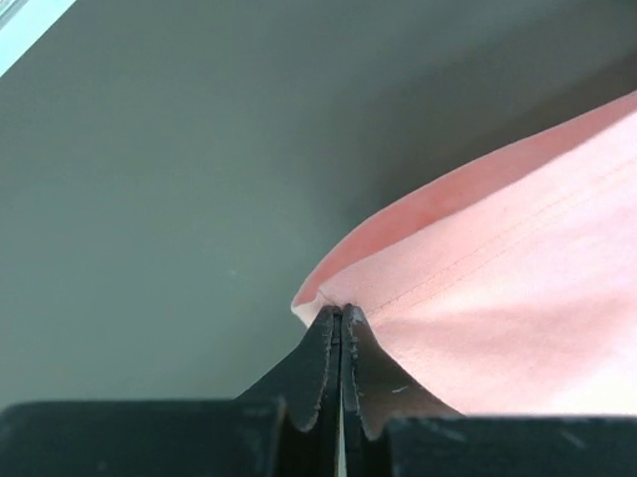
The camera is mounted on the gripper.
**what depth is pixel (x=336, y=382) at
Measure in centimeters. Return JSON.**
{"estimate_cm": 9}

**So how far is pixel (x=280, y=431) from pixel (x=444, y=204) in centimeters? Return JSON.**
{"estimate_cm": 14}

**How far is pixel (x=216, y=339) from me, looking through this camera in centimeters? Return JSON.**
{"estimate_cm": 24}

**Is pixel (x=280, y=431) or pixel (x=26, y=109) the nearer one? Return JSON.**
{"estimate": "pixel (x=280, y=431)"}

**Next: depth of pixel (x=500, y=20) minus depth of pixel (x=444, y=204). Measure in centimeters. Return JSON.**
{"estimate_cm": 4}

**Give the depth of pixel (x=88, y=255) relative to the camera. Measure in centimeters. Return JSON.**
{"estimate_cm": 24}

